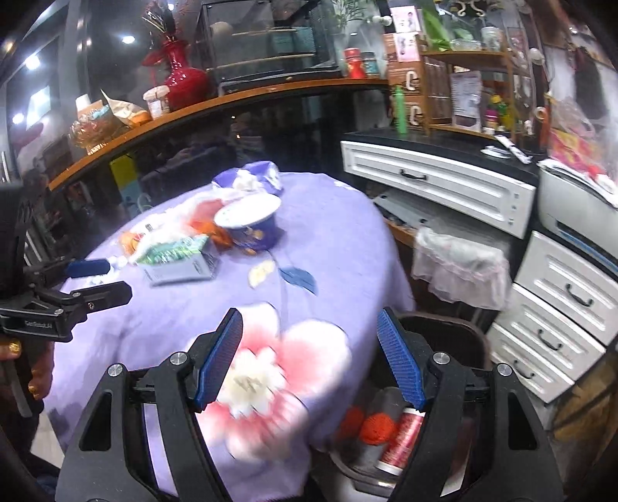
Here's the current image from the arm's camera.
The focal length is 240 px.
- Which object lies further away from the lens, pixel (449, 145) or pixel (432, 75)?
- I'd go with pixel (432, 75).
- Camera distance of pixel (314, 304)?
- It's 23 cm away.
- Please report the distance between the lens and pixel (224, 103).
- Somewhere near 67 cm.
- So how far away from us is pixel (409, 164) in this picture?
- The depth is 70 cm.
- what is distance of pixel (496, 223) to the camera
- Roughly 50 cm.
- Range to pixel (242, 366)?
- The camera is 18 cm from pixel (242, 366).
